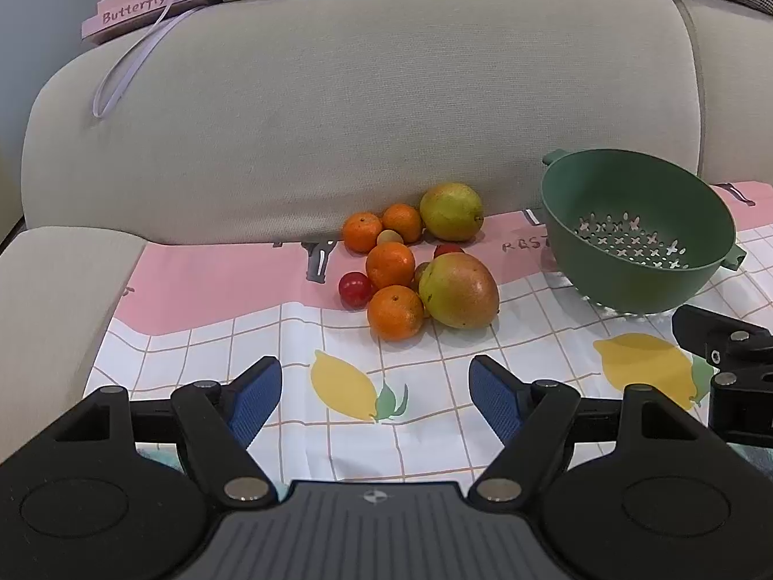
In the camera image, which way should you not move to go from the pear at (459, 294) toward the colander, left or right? left
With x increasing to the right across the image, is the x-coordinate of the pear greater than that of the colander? no
